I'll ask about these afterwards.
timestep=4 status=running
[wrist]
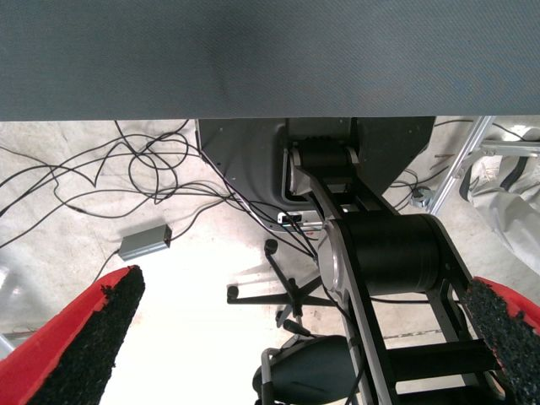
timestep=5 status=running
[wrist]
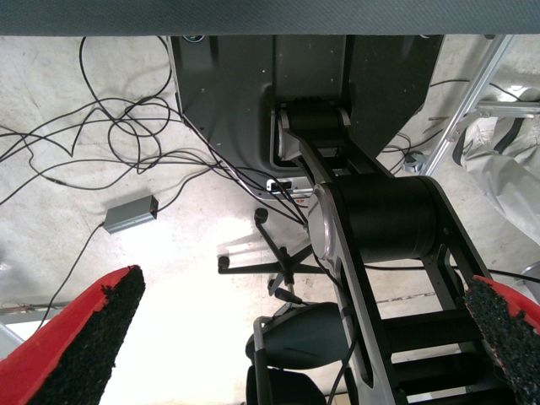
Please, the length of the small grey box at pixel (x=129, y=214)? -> 0.23 m.
